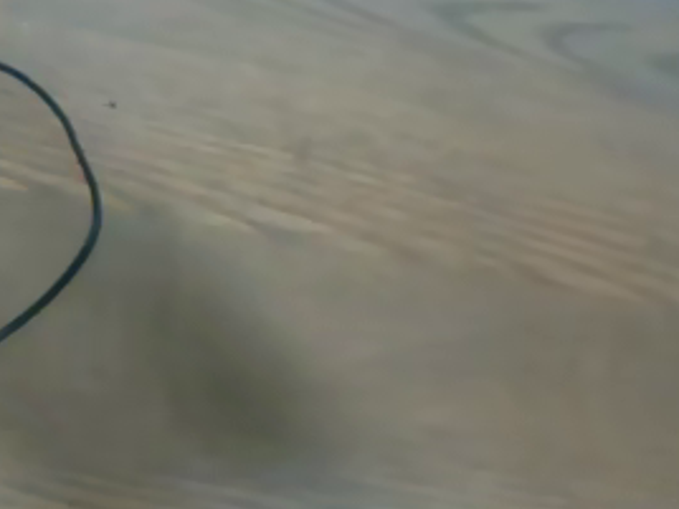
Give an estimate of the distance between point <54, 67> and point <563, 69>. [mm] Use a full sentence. Point <54, 67> and point <563, 69> are 385 millimeters apart.
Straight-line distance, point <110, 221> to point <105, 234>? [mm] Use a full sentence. Between point <110, 221> and point <105, 234>, the distance is 9 millimeters.
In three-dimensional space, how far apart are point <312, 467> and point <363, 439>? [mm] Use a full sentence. The distance of point <312, 467> from point <363, 439> is about 33 millimeters.
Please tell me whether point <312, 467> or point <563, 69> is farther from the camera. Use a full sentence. Checking point <312, 467> against point <563, 69>, the farther from the camera turns out to be point <563, 69>.
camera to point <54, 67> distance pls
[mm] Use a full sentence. The depth at point <54, 67> is 532 millimeters.
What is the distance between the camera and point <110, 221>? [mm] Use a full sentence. From the lens, point <110, 221> is about 477 millimeters away.
